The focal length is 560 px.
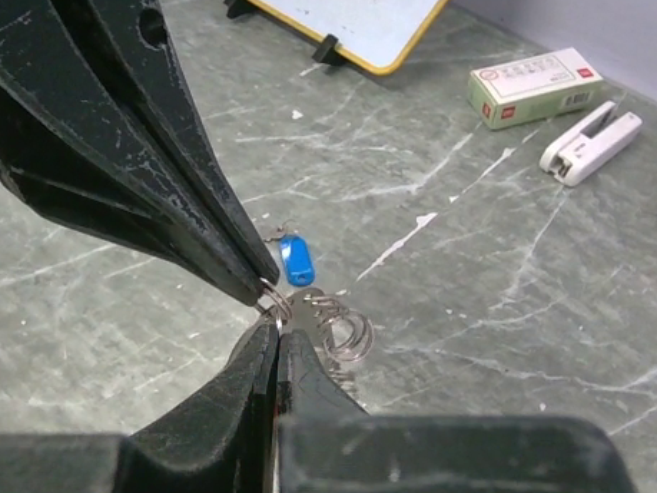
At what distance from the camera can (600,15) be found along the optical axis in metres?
0.612

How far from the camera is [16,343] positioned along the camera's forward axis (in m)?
0.407

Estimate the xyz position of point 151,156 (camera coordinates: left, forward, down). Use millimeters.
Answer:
(45, 140, -22)

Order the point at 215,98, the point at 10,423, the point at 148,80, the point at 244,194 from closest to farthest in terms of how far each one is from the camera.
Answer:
the point at 148,80, the point at 10,423, the point at 244,194, the point at 215,98

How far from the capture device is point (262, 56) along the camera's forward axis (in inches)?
24.87

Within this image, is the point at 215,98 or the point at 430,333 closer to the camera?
the point at 430,333

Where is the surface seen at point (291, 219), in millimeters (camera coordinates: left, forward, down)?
(32, 485, -22)

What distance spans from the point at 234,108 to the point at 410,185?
201 mm

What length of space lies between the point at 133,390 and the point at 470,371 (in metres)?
0.238

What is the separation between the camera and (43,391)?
0.384 metres

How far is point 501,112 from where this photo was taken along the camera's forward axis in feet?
1.772

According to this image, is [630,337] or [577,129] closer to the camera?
[630,337]

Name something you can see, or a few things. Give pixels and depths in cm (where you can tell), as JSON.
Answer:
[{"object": "blue key", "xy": [294, 260], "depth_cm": 45.1}, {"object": "coiled wire ring", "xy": [338, 333]}]

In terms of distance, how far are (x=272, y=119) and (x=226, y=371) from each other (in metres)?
0.485

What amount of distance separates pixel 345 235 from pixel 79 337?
0.225 metres

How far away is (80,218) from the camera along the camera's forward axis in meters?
0.173

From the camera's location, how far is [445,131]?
1.827 ft

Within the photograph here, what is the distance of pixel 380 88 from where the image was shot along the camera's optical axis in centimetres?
59.8
